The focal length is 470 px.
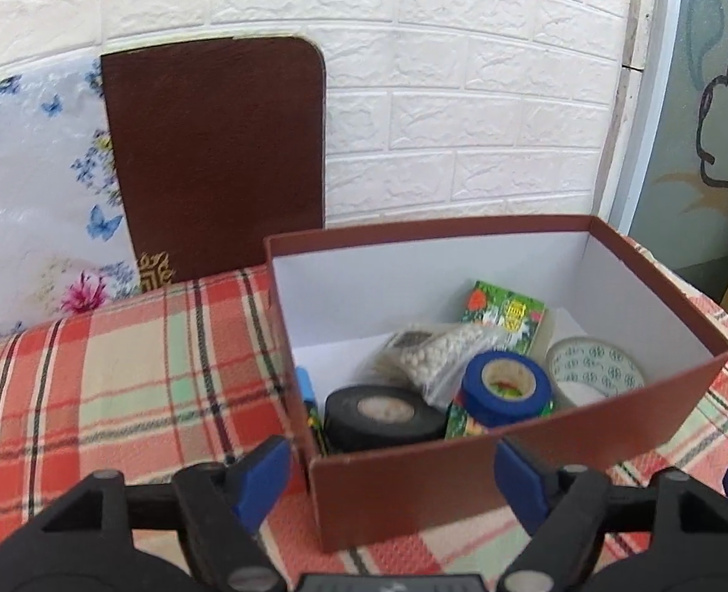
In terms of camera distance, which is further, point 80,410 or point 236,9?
point 236,9

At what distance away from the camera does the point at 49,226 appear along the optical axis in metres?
0.366

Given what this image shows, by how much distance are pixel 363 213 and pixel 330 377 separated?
0.252 m

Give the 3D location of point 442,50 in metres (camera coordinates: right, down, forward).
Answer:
(0.084, -0.278, 0.470)

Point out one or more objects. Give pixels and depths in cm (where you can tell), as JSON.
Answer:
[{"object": "black tape roll", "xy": [383, 419], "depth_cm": 27.2}, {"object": "patterned white roll", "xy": [596, 365], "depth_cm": 33.4}, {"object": "plaid cloth", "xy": [60, 384], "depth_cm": 32.3}, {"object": "green packet", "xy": [505, 315], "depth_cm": 35.3}, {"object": "brown box", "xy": [485, 478]}, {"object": "brown board", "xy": [217, 152], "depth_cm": 41.2}]

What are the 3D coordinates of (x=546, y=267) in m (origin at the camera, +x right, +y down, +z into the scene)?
(0.160, -0.027, 0.390)

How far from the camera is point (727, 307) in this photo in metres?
0.960

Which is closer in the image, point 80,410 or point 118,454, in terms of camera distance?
point 118,454

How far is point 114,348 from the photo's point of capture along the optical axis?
0.362 m

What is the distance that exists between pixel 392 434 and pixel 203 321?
0.712 feet

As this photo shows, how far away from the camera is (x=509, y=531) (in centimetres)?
24.6

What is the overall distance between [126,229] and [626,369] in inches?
17.87

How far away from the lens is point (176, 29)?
1.155 feet

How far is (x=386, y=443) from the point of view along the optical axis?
0.832ft

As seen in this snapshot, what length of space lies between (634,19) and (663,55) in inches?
2.91

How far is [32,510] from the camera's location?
22.9 centimetres

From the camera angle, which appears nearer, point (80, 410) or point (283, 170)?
point (80, 410)

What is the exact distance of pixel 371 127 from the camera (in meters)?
0.490
